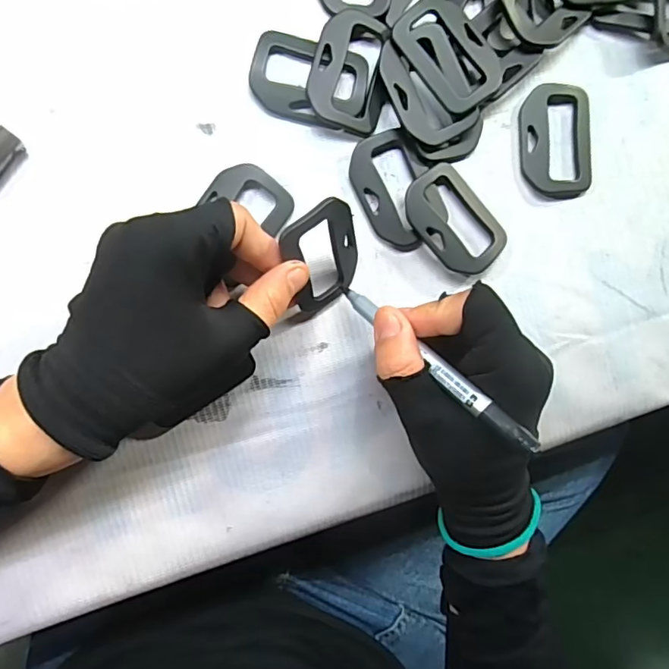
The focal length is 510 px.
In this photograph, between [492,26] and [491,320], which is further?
[492,26]

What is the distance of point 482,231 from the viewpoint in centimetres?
28.7

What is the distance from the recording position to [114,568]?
267 millimetres

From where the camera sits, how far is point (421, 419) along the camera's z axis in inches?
9.29

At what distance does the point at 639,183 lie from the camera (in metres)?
0.301

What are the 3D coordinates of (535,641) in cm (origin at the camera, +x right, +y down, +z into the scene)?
(10.7, 16.3, 27.3)

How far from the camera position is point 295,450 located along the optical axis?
27.9 cm

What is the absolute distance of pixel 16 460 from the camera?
19.7 centimetres

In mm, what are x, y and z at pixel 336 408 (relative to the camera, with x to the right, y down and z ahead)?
(1, 41, 282)

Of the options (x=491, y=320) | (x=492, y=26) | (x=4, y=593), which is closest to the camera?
(x=491, y=320)

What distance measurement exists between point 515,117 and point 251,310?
0.626ft

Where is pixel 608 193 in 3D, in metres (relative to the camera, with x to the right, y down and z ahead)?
(0.158, -0.082, 0.297)

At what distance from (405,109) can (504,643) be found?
0.945ft

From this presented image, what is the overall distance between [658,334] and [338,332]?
194 mm

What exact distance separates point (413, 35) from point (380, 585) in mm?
406

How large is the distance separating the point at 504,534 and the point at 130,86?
29.3cm

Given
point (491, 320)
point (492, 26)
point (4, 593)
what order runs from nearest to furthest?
point (491, 320)
point (4, 593)
point (492, 26)

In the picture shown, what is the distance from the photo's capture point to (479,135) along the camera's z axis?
28.6cm

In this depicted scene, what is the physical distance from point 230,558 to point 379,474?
0.093m

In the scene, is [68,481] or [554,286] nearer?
[68,481]

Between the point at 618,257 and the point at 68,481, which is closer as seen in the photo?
the point at 68,481

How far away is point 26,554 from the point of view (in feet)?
0.852

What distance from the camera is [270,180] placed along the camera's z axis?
269 mm
